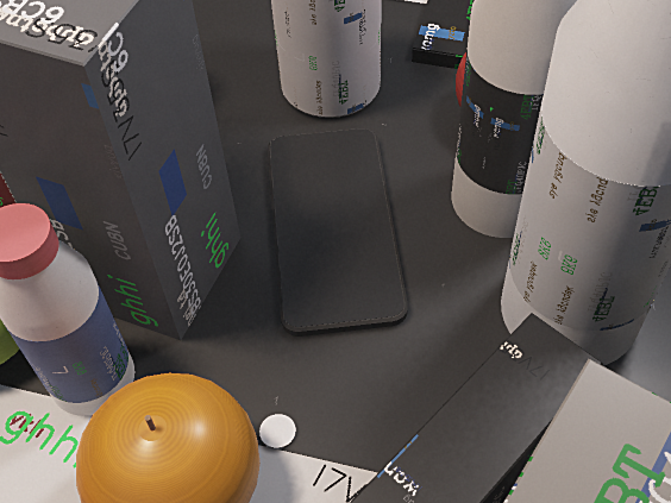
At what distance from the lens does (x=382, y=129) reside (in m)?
0.571

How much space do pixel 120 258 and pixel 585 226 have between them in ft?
0.717

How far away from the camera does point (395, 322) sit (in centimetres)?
48.1

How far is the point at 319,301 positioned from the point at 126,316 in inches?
4.12

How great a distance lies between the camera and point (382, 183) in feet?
1.750

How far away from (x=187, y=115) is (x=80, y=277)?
0.088m

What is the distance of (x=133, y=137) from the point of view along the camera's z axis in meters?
0.372

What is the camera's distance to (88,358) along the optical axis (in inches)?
16.61

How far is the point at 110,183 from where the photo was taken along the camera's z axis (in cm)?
38.2

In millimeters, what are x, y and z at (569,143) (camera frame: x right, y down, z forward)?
(92, -43, 348)

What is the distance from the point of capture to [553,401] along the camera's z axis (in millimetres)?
348

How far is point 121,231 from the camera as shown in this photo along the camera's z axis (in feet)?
1.351

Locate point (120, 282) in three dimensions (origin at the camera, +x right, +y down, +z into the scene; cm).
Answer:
(-10.9, 1.6, 45.5)

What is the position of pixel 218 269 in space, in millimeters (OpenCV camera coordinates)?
(-66, 10, 504)

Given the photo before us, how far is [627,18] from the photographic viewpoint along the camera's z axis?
30.5cm
